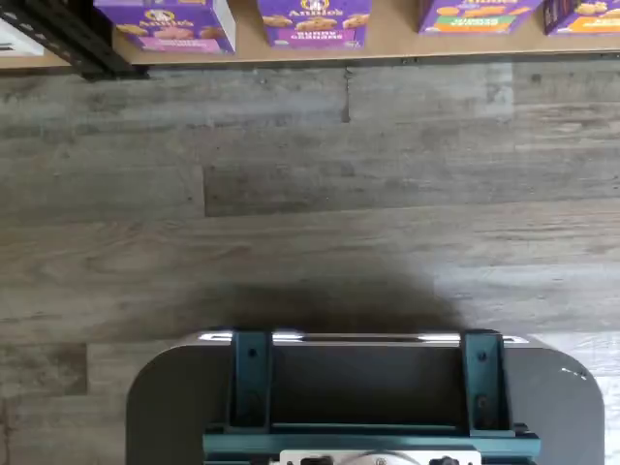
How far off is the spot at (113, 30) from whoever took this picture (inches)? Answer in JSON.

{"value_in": 34.3}

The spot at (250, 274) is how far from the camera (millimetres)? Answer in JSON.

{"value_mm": 945}

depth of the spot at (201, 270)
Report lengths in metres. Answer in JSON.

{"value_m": 0.947}

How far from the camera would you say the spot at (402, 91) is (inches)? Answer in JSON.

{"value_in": 37.1}

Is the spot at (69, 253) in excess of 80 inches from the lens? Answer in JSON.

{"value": false}

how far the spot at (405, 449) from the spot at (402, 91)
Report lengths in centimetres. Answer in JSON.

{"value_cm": 59.2}

